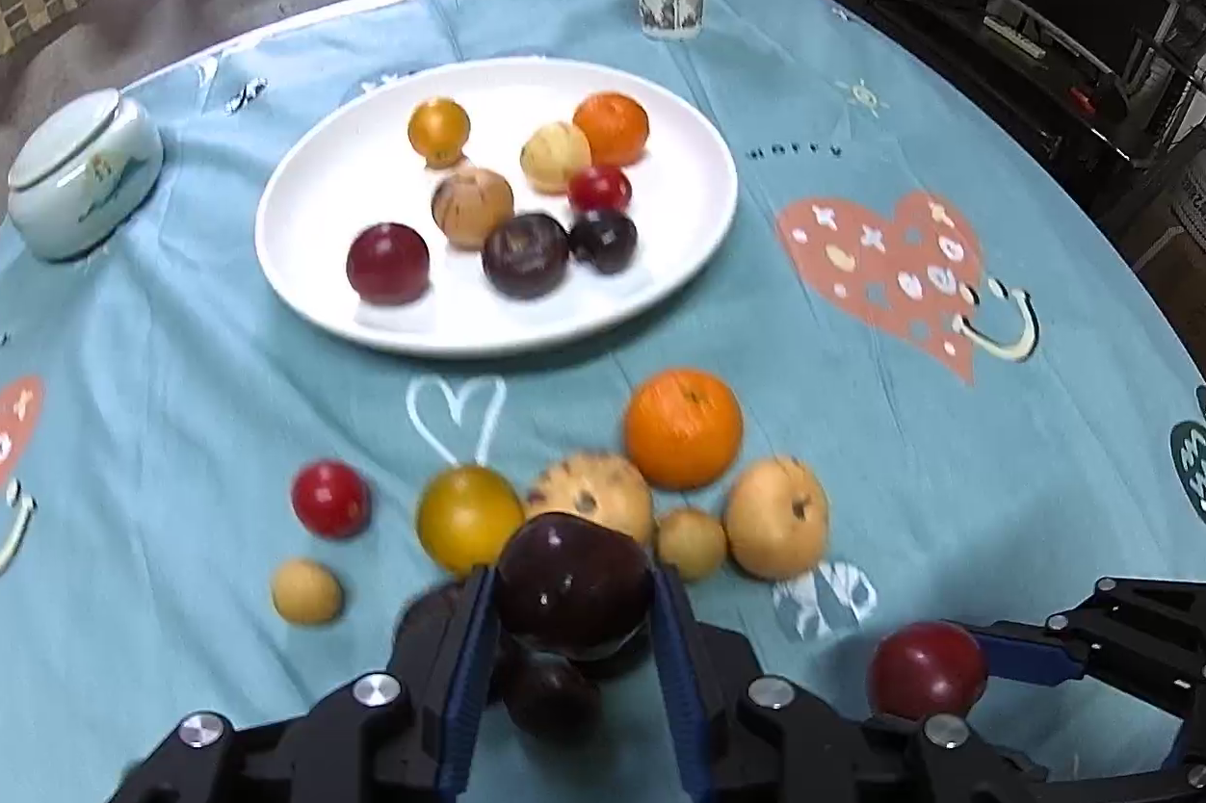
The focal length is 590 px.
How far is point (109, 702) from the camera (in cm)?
17.3
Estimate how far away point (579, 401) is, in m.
0.244
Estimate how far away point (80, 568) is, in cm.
20.0
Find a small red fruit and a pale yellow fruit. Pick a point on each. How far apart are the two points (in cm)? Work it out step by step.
Small red fruit: pixel (327, 489), depth ≈ 20.3 cm
Pale yellow fruit: pixel (776, 506), depth ≈ 19.3 cm
Difference in the image plane ≈ 15.9 cm
Depth difference = 20.3 - 19.3 = 1.0 cm
Straight-line distance = √(difference in the image plane² + depth difference²) = √(15.9² + 1.0²) = 15.9 cm
